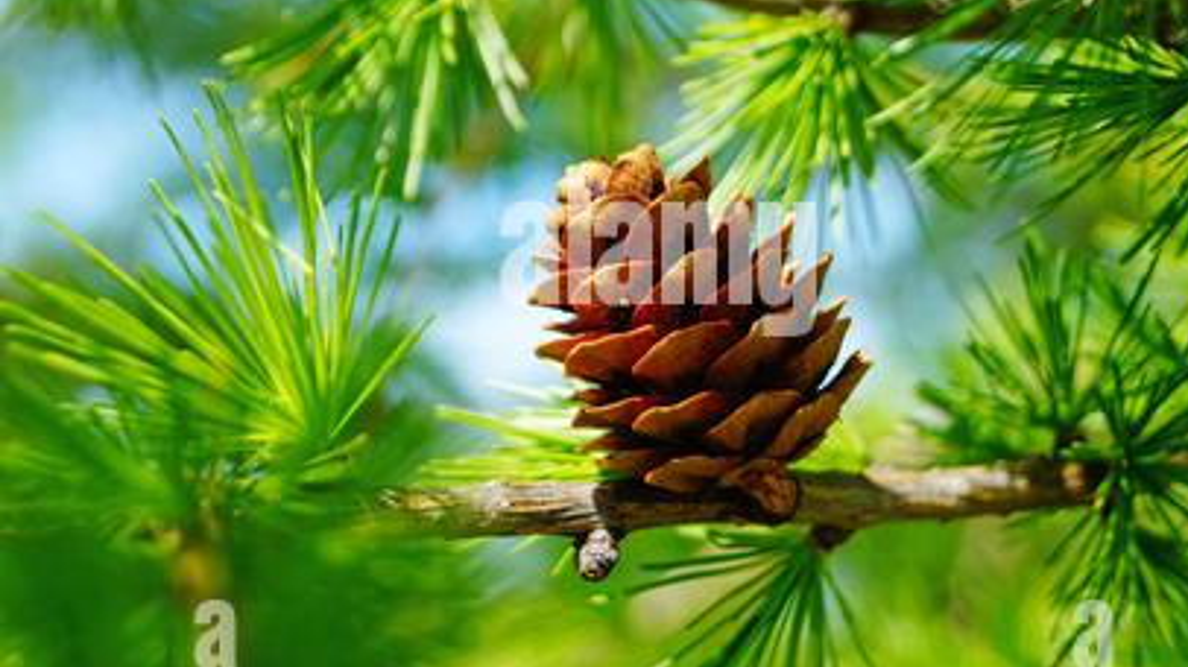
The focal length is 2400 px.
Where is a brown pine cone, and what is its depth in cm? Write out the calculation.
Pixel: (689, 332)
Edge pixels: (572, 168), (797, 498)
Span in the image = √((797 − 572)² + (498 − 168)²) = 399 px
Physical span ≈ 3.3 cm
Depth = focal length × physical span / span in the image = 2400 × 3.3 / 399 = 19.8 cm
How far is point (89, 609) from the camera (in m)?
0.154
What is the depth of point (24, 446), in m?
0.164
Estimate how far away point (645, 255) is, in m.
0.200
